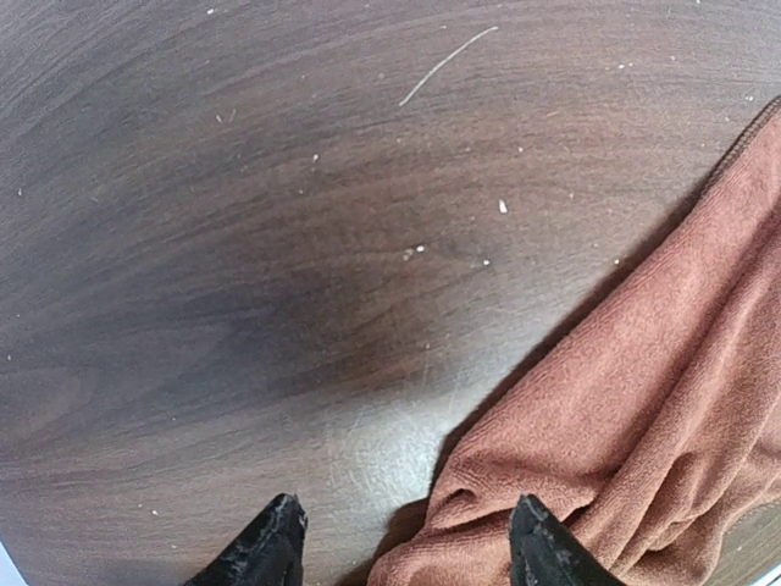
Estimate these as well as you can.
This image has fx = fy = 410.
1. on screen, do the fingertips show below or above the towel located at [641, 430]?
below
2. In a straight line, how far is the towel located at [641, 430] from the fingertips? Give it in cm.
12.0 cm
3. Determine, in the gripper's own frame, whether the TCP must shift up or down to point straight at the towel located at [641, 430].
down
